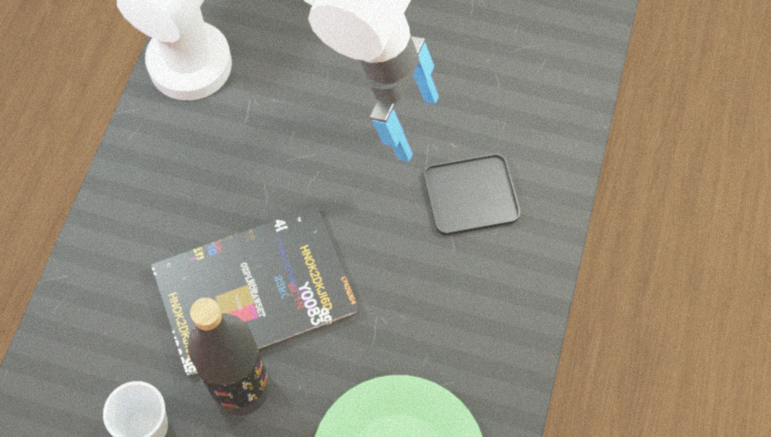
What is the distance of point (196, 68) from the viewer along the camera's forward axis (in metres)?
1.504

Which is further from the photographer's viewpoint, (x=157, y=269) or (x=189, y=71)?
(x=189, y=71)

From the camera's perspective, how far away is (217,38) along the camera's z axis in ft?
5.029

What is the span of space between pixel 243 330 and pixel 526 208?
19.02 inches

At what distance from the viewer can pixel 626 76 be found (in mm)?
2387

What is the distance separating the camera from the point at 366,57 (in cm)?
119.9

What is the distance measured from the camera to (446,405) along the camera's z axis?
52.22 inches

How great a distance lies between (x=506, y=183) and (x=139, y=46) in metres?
1.254

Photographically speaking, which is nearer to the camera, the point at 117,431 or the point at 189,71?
the point at 117,431

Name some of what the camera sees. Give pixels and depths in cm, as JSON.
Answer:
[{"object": "tray", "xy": [471, 194], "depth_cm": 146.5}, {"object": "bottle", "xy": [227, 359], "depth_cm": 115.1}]

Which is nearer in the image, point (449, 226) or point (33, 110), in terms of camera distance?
point (449, 226)

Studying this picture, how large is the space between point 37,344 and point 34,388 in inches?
2.34

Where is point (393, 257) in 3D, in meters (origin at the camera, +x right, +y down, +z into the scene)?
(0.011, 0.053, 1.428)

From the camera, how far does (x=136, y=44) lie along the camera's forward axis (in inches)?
95.21

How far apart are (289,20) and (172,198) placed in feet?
1.114

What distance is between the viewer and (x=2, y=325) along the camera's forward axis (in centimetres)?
213.5

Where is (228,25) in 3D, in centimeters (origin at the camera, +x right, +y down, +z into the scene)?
(-24.1, -29.5, 158.4)

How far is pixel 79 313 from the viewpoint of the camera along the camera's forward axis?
4.571ft
